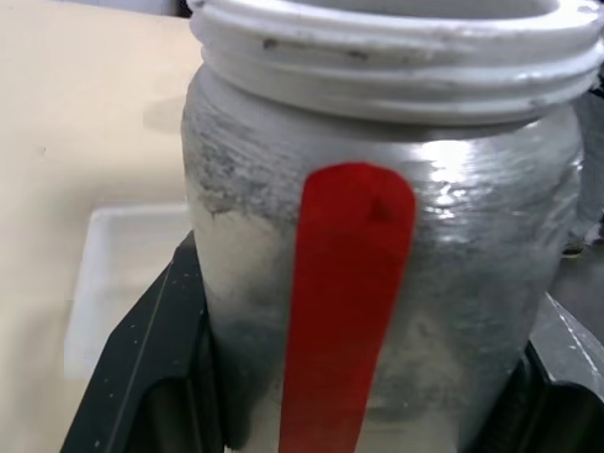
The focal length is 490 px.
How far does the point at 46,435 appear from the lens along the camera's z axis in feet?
0.619

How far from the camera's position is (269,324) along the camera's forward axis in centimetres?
5.7

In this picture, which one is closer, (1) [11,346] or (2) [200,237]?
(2) [200,237]

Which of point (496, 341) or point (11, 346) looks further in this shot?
point (11, 346)

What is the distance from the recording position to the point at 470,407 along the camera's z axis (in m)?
0.063

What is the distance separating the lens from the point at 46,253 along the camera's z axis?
0.872ft

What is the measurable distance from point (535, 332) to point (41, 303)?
0.237 meters

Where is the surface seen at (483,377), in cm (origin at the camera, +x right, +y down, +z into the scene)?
(2.2, 1.8, 6.0)

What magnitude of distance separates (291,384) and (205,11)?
0.044 m

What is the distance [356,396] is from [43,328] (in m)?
0.214

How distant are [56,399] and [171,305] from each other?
0.554ft

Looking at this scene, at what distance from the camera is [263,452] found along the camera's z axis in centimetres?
6.8

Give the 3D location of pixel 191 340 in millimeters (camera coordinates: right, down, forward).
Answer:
(-14, 14, 62)

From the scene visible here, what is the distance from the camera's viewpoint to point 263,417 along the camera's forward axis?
0.064m

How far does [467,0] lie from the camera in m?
0.066

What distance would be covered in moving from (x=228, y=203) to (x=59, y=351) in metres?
0.200

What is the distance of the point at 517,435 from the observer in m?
0.064

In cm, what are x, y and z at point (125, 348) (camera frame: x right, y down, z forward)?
(-2.2, 1.5, 6.2)

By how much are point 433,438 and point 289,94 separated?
0.046 meters

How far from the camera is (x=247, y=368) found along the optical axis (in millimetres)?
62
